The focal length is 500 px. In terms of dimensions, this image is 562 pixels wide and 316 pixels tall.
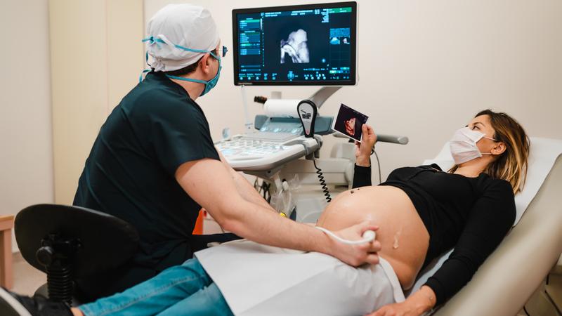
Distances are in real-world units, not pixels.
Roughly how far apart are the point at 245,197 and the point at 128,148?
0.41m

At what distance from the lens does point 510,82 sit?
249cm

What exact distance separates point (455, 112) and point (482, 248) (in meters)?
1.36

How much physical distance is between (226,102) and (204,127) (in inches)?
76.3

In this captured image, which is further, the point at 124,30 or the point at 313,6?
the point at 124,30

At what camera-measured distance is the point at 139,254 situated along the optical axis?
1.28m

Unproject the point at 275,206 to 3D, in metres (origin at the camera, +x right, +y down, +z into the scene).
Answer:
(-0.03, 0.23, 2.42)

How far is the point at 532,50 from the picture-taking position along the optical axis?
2430 mm

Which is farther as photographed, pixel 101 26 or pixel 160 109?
pixel 101 26

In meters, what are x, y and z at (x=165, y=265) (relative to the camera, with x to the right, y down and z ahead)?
(-0.30, 0.28, 1.30)

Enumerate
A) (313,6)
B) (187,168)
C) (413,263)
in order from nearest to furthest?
(187,168) → (413,263) → (313,6)

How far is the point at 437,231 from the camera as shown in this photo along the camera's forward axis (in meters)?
1.54

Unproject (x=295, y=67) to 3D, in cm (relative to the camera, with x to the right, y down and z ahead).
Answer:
(7, -45, 245)

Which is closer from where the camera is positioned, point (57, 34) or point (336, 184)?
point (336, 184)

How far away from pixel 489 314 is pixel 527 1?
1773 millimetres

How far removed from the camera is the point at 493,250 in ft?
4.80

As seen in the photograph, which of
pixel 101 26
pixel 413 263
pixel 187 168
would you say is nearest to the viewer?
pixel 187 168

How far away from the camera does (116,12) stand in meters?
3.07

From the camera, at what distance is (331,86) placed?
242 centimetres

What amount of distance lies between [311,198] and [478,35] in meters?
1.18

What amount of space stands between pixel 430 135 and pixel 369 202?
50.7 inches

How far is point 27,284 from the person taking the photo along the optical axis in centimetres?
268

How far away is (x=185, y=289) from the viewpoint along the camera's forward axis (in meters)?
1.20
